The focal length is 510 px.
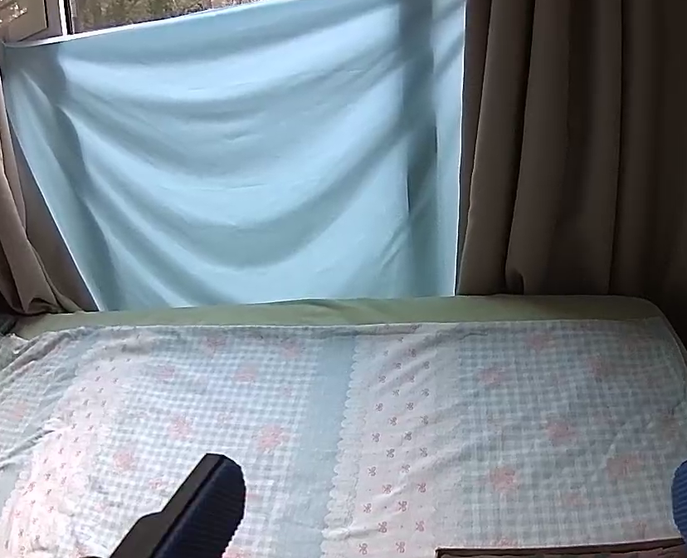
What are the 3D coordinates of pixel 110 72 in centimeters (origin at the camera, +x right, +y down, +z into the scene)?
(-60.4, -51.1, 110.5)

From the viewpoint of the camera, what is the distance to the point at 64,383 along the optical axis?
0.958 meters

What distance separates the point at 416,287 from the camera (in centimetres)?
127.6

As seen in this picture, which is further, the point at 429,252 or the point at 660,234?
the point at 429,252

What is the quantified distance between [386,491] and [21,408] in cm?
80.7

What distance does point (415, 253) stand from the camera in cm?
123.1

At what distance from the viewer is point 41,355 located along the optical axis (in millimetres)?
1049

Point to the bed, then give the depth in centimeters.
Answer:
[288, 412], 80.8 centimeters

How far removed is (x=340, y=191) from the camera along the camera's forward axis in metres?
1.174

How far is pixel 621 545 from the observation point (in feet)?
1.347

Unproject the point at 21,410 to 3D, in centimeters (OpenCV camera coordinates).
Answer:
(-70.7, 25.4, 90.5)

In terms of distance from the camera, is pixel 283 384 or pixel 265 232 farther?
pixel 265 232

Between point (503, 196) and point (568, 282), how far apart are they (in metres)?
0.250

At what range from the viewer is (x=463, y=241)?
0.993 meters

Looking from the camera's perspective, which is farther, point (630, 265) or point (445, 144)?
point (445, 144)

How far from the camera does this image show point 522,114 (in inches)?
32.35

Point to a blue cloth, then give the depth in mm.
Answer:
[246, 146], 1153 mm

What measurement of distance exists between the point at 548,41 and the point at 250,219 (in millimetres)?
799

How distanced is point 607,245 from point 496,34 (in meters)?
0.479
